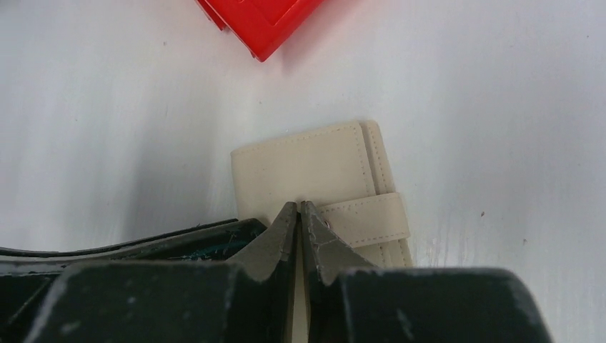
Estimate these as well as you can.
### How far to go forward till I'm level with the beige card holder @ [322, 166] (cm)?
around 2.0 cm

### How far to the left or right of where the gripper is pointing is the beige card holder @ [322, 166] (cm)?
right by 1.2 cm

